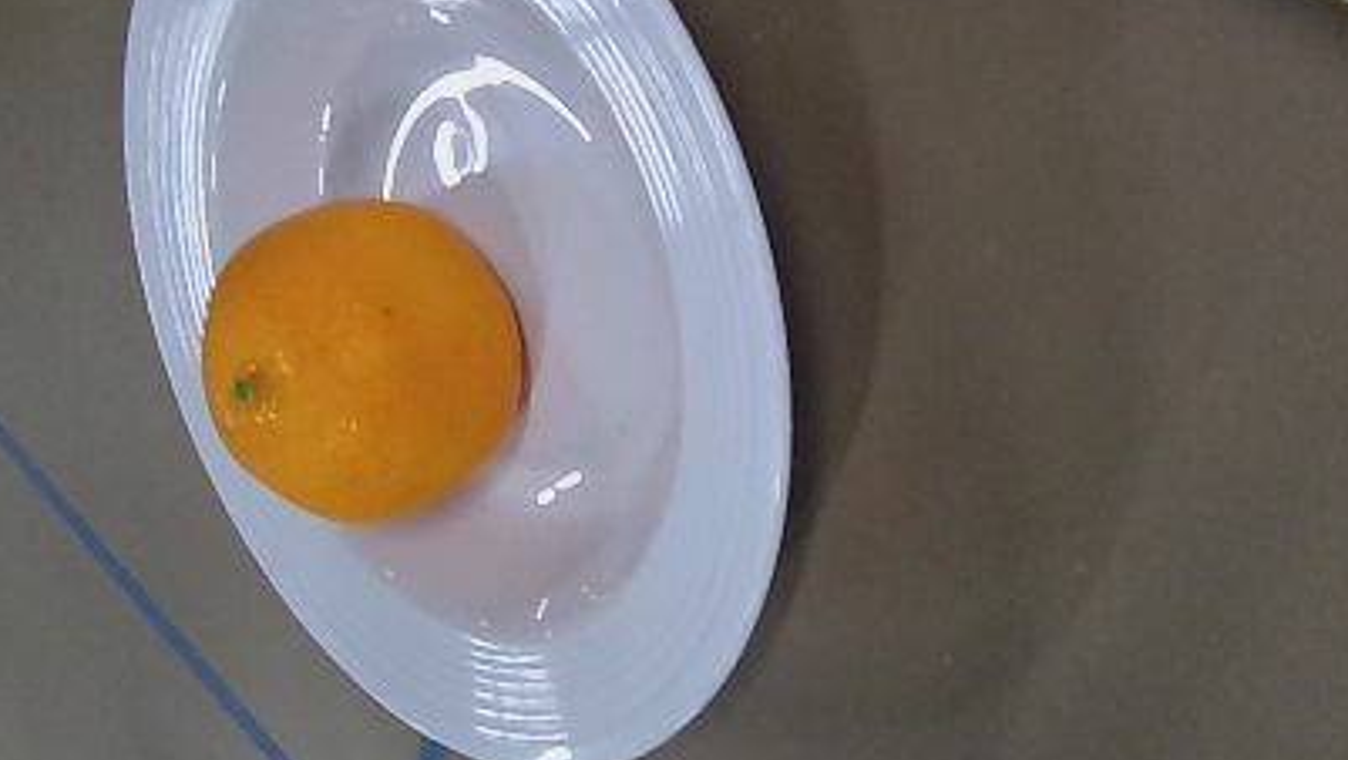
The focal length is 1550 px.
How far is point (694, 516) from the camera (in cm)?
29.3
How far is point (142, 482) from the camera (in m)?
0.528
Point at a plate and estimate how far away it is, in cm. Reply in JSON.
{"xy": [391, 5], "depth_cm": 33.9}
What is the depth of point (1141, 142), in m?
0.246
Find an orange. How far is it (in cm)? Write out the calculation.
Pixel: (361, 341)
Edge pixels: (203, 361), (522, 361)
Span in the image = 522 - 203 = 319 px
True span ≈ 7.0 cm
Depth = focal length · true span / span in the image = 1550 · 7.0 / 319 = 34.0 cm
